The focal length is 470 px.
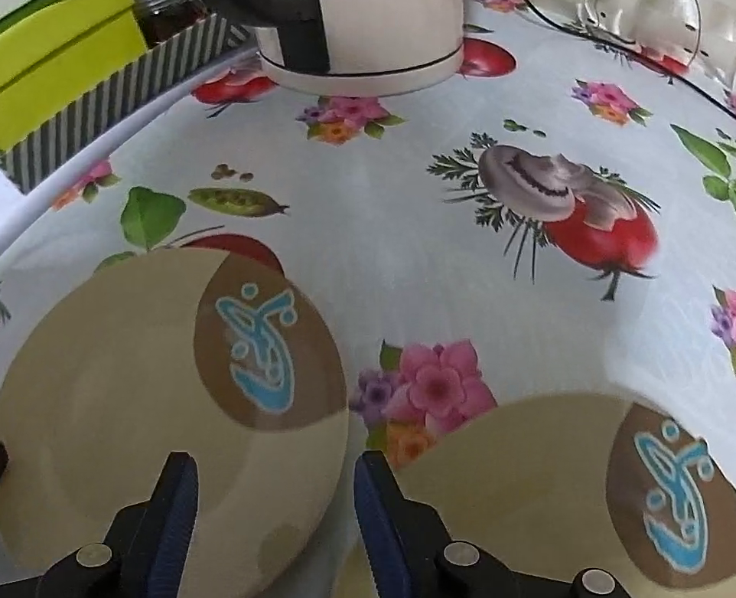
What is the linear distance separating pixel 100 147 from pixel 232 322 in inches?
8.13

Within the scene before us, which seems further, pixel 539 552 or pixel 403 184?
pixel 403 184

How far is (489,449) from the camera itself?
136 mm

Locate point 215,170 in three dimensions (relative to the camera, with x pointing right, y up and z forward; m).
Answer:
(-0.080, 0.071, 0.239)

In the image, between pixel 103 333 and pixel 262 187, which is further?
pixel 262 187

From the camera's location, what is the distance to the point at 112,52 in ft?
0.919

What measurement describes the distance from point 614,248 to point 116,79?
0.317m

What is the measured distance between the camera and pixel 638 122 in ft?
0.848

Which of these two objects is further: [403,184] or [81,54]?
[81,54]

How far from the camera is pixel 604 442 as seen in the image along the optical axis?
136mm

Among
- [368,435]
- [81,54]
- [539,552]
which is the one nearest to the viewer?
[539,552]

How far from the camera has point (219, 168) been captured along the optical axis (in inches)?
9.44

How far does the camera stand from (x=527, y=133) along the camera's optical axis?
0.246 m

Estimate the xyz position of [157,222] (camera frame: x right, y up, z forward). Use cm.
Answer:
(-10.5, 4.1, 22.1)

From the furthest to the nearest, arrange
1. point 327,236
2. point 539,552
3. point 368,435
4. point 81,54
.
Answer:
point 81,54 → point 327,236 → point 368,435 → point 539,552

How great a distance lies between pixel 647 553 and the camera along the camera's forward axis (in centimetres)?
11.9

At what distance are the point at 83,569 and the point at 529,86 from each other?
0.327m

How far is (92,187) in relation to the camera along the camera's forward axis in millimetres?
240

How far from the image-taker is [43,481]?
0.449 ft

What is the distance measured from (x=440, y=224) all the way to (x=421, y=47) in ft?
0.412

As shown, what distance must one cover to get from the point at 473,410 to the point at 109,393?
0.454 ft

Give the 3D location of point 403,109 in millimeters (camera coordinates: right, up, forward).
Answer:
(24, 111, 261)

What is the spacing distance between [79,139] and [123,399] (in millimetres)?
213
